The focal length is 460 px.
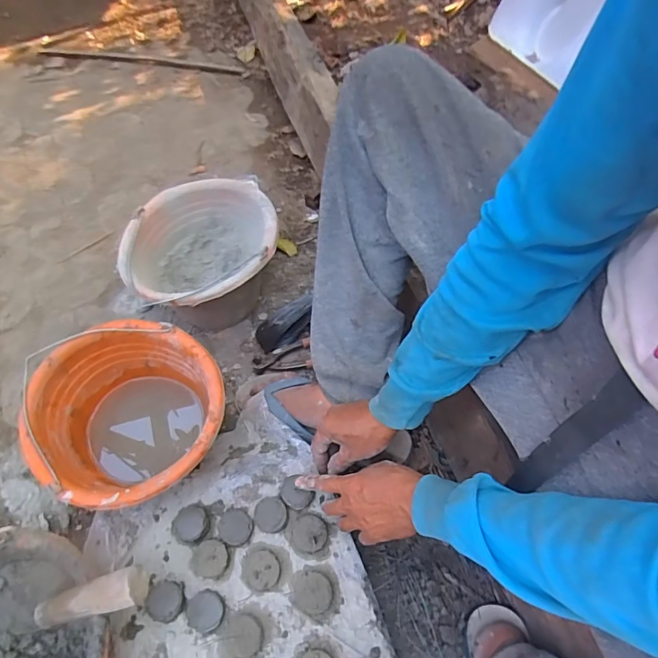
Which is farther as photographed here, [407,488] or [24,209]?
[24,209]

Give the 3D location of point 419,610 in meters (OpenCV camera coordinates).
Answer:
(0.117, 0.368, 0.577)

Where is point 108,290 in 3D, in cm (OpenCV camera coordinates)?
(-43.7, -7.3, 87.4)

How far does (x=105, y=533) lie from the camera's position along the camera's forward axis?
0.54 meters

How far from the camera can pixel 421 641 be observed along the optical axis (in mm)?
559

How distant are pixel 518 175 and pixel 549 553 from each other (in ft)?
0.94

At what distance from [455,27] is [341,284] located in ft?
3.62

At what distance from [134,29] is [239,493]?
58.97 inches

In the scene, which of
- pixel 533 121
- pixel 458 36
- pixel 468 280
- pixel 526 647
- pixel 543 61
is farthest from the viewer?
pixel 458 36

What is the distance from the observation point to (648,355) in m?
0.32

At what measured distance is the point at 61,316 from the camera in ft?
2.69

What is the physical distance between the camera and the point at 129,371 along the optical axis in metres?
0.67

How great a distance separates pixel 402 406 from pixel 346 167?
0.917 feet

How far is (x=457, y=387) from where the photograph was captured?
1.598 ft

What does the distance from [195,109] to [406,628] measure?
1200mm

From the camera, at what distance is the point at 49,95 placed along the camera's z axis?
125.2 centimetres

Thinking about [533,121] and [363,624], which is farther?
[533,121]

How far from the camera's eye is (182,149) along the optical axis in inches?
43.47

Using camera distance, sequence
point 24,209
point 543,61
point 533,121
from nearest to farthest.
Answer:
1. point 533,121
2. point 24,209
3. point 543,61

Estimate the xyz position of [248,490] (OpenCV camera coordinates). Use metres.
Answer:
(-0.110, 0.219, 0.592)

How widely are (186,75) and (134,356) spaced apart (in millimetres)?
960

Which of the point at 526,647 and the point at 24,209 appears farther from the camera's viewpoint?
the point at 24,209

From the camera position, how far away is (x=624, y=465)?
374mm
